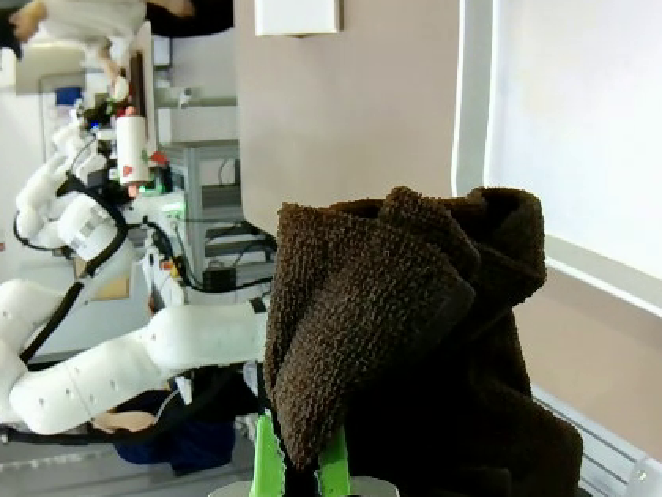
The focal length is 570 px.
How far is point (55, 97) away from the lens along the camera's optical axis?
5.621 metres

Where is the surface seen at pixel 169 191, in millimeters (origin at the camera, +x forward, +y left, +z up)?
(2696, 773, 279)

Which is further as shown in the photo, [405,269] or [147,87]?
[147,87]

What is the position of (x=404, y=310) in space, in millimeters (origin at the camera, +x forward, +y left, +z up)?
(118, -15, -13)

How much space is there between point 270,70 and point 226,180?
2207mm

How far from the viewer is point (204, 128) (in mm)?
4040

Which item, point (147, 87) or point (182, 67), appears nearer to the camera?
point (147, 87)

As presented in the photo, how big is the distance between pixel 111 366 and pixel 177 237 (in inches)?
62.61

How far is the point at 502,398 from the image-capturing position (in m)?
0.148

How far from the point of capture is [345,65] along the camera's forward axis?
28.47 inches

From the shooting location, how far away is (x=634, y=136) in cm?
35.4

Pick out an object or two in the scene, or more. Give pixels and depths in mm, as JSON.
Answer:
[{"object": "dark brown cloth", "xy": [405, 341], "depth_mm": 119}, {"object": "table", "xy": [353, 112], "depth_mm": 725}]

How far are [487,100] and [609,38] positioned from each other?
0.140 metres

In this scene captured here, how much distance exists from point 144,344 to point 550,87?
2.546 ft

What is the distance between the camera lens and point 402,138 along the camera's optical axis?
627 millimetres

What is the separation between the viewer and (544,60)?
1.380 feet

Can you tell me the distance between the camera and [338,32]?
0.730 m

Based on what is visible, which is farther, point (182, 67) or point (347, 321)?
point (182, 67)
